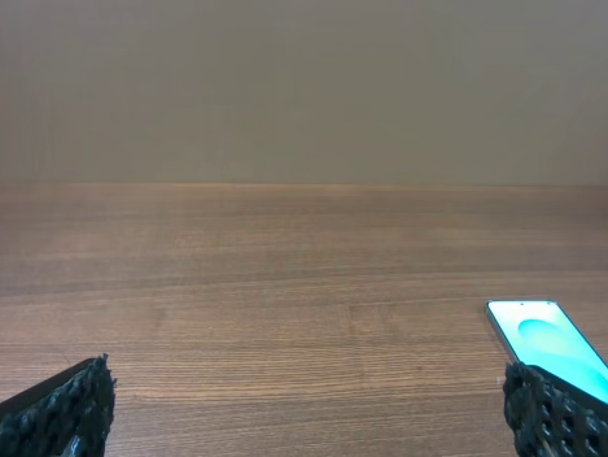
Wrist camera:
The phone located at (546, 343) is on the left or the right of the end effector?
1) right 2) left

1

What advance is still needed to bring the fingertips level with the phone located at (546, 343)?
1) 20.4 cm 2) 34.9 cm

1

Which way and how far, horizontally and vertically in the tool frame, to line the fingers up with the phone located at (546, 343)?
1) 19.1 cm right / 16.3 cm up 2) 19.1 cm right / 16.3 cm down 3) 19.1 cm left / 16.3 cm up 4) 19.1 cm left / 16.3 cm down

2

